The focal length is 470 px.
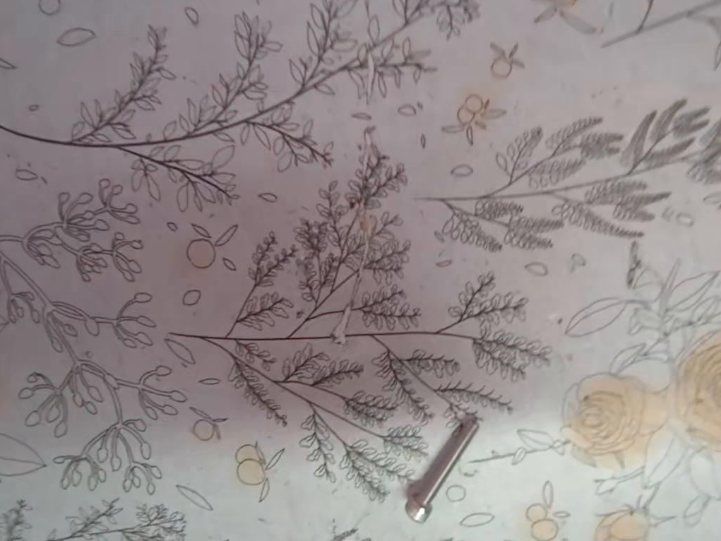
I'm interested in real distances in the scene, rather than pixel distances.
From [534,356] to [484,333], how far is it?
0.018m

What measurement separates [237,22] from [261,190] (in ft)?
0.155

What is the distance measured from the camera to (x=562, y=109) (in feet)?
0.456

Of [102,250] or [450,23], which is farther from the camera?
[102,250]

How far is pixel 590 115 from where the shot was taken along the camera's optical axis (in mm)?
137

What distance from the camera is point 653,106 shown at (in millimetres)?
133

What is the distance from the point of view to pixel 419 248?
0.151 metres

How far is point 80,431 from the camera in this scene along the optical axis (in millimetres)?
180

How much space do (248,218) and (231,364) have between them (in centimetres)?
4.5

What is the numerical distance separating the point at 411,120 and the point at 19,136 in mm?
124

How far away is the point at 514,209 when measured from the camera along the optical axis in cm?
14.4

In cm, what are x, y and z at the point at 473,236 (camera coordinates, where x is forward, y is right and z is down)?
(14.7, 3.6, -1.0)

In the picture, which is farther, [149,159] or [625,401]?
[149,159]

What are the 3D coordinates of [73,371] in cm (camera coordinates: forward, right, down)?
(17.9, -9.2, 3.2)

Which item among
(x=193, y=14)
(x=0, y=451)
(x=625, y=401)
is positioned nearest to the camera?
(x=625, y=401)

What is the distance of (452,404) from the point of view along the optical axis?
0.500 feet

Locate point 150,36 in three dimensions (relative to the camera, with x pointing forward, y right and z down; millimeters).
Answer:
(164, -62, -67)

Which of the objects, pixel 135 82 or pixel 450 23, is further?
pixel 135 82

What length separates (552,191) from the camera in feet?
0.463

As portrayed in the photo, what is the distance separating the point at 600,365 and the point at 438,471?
0.207 ft

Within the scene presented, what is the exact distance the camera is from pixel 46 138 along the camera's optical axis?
0.174 m

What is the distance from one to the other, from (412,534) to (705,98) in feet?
0.532

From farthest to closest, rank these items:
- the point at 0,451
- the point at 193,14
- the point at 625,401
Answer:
the point at 0,451 > the point at 193,14 > the point at 625,401
